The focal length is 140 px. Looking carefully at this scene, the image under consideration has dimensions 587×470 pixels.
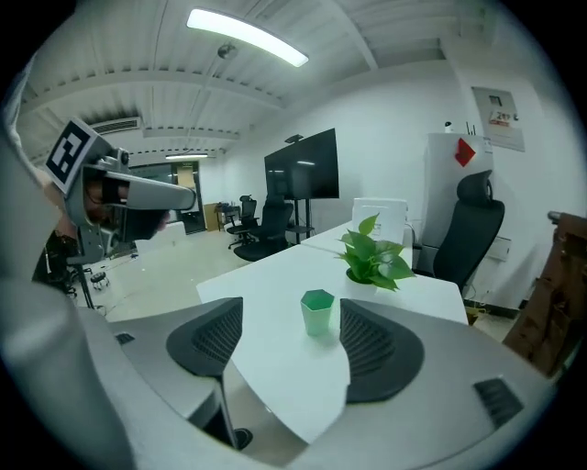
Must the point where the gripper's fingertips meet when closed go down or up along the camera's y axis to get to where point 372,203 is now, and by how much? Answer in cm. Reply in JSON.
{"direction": "up", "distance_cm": 21.5}

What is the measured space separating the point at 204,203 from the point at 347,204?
4632mm

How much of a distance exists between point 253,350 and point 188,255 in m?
3.291

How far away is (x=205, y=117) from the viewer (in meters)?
2.128

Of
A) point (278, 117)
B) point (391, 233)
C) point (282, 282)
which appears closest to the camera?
point (282, 282)

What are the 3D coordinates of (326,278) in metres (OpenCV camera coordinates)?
(0.135, 0.168, 0.479)

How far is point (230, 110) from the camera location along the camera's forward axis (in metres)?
2.087

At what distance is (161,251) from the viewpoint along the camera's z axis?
2.936 metres

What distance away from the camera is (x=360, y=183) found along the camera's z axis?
1526 millimetres

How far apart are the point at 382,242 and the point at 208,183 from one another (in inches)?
210.85

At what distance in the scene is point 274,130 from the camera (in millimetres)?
2323

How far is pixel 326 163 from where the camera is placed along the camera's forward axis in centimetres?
126.3

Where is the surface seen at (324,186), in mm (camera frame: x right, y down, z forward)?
(351, -467, 1352)

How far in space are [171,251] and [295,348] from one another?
4.104 meters

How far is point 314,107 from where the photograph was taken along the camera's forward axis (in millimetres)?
1660

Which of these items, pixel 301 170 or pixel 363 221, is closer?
pixel 363 221

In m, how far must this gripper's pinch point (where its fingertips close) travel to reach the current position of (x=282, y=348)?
0.231

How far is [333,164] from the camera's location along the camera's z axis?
1.216 meters

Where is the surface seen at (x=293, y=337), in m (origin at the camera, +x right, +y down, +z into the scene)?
(0.009, 0.234, 0.265)

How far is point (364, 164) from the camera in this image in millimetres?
1437

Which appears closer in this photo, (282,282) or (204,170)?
(282,282)

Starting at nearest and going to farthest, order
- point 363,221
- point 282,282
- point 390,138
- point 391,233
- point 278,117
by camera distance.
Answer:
point 363,221 → point 282,282 → point 391,233 → point 390,138 → point 278,117

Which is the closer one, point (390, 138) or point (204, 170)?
point (390, 138)

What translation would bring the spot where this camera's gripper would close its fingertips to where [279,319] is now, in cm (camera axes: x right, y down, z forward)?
(-2.0, 16.9, 21.0)

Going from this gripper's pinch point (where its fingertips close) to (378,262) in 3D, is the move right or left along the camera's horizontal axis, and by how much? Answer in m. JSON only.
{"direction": "right", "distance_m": 0.204}

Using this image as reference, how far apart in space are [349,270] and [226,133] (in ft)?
13.633

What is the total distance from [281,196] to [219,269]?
1564 millimetres
